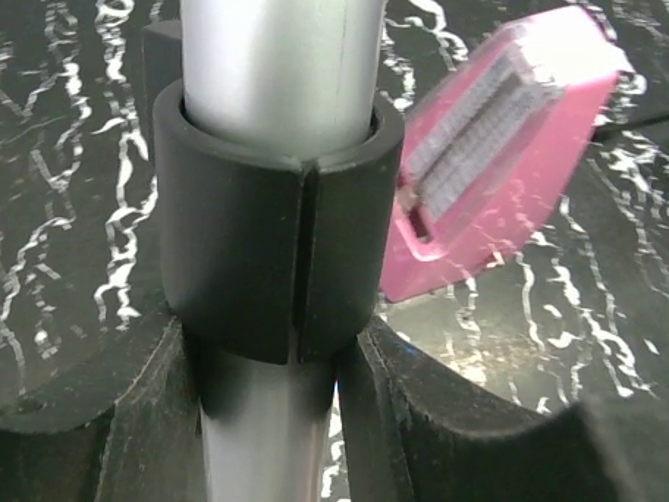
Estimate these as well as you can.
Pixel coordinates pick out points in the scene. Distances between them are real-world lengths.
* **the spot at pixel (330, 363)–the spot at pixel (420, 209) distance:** 239 mm
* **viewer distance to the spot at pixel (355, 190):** 94 mm
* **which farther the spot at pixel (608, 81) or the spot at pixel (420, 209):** the spot at pixel (420, 209)
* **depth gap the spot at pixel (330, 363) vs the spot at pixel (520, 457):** 79 mm
